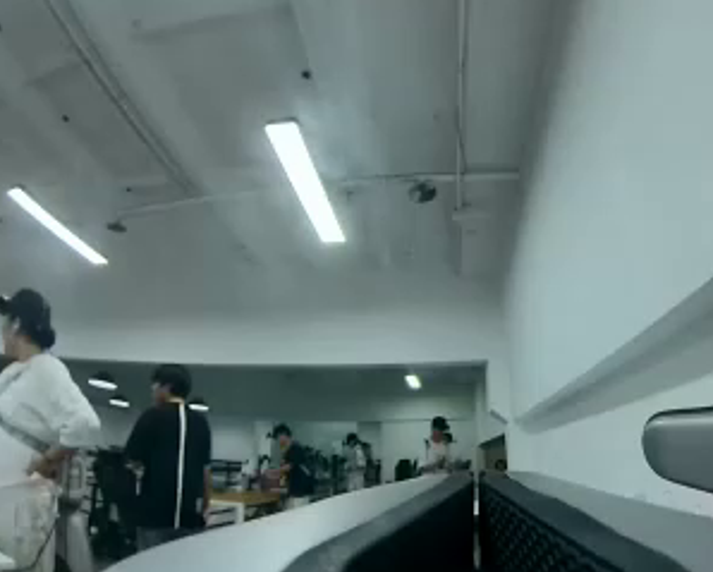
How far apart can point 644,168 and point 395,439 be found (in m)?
4.86

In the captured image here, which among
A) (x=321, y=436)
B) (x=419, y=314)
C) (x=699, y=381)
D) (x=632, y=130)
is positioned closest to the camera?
(x=699, y=381)

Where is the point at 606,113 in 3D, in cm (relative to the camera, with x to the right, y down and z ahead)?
(79.5, -60.2, 94.7)

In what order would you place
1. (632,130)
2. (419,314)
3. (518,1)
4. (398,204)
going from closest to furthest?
(632,130), (518,1), (398,204), (419,314)

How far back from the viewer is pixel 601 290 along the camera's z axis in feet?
3.47

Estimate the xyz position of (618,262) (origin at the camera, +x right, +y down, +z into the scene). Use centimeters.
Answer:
(80.5, -8.2, 92.7)

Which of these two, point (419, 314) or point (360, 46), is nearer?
point (360, 46)

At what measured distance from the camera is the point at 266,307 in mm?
4226

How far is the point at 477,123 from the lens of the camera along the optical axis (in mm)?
2106

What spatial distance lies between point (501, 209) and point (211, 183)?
256.9cm

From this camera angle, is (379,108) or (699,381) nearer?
(699,381)

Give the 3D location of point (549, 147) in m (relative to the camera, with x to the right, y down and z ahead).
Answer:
(0.967, -0.752, 1.639)

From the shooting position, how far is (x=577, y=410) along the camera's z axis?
1.67 m

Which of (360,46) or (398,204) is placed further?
(398,204)

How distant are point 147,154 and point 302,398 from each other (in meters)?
3.76

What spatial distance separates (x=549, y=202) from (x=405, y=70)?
3.912 ft

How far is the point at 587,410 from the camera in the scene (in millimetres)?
1545

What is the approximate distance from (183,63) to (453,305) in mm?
3124

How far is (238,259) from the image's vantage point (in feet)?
15.10

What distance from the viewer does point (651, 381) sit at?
934mm

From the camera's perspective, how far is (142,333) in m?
4.48

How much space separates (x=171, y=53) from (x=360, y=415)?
4642mm

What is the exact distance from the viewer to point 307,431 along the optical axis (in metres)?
5.25
